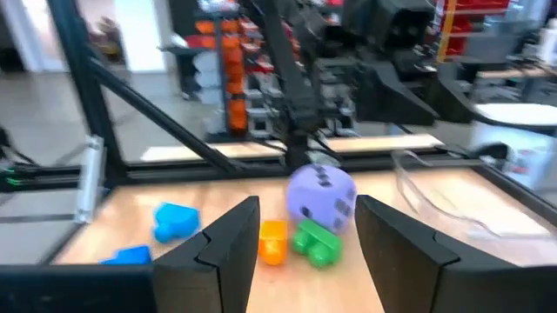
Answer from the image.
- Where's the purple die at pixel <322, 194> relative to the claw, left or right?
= right
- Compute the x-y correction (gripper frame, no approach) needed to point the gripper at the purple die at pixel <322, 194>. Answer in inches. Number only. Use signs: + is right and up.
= [1.8, -4.9]
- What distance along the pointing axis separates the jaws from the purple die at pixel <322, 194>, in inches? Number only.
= 9.5
